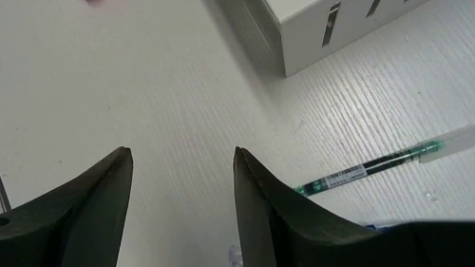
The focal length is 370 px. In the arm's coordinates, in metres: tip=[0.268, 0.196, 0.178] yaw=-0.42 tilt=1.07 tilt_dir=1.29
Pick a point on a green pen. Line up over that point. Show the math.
Green pen: pixel (378, 164)
Where the gripper would land: (240, 168)
Gap right in the picture: about 0.105 m
Gap up in the picture: about 0.003 m
Picture right, in the arm's axes = (cos(yaw), sin(yaw)) = (cos(-0.42), sin(-0.42)) = (0.913, -0.408)
Picture up, in the arm's axes = (-sin(yaw), cos(yaw)) = (0.408, 0.913)
Move = gap right * picture right + gap up * picture up = 0.105 * (0.913, -0.408) + 0.003 * (0.408, 0.913) = (0.097, -0.040) m
Target = tip + move = (0.268, 0.196) + (0.097, -0.040) = (0.365, 0.156) m
Distance to move = sqrt(0.097^2 + (-0.040)^2) = 0.105 m
Lined up before moving (within 0.02 m)? 0.105 >= 0.02, so no
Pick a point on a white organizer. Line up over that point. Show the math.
White organizer: pixel (369, 6)
Where the gripper would land: (240, 168)
Gap right in the picture: about 0.091 m
Gap up in the picture: about 0.095 m
Picture right, in the arm's axes = (cos(yaw), sin(yaw)) = (cos(-0.42), sin(-0.42)) = (0.913, -0.408)
Picture up, in the arm's axes = (-sin(yaw), cos(yaw)) = (0.408, 0.913)
Move = gap right * picture right + gap up * picture up = 0.091 * (0.913, -0.408) + 0.095 * (0.408, 0.913) = (0.122, 0.050) m
Target = tip + move = (0.268, 0.196) + (0.122, 0.050) = (0.390, 0.246) m
Distance to move = sqrt(0.122^2 + 0.050^2) = 0.132 m
Lined up before moving (within 0.02 m)? 0.132 >= 0.02, so no
